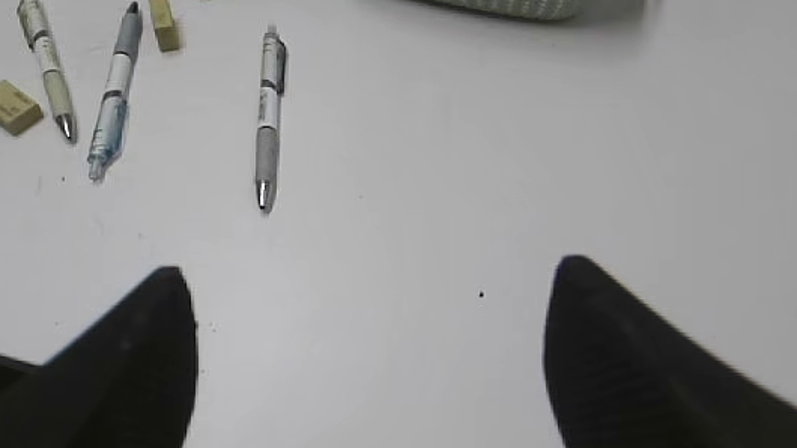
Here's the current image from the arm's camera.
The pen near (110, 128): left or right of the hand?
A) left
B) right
A
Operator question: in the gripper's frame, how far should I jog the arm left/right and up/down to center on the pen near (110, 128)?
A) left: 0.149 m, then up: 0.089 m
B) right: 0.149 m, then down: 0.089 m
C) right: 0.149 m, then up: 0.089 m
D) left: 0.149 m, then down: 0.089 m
D
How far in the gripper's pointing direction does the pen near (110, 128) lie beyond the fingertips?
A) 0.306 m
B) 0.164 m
A
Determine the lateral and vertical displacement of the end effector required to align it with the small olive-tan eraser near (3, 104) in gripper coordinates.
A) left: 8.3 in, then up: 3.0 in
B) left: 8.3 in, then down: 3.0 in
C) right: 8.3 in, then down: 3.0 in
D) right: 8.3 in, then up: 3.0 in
B
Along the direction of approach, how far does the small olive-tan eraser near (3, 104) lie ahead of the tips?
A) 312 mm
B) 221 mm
A
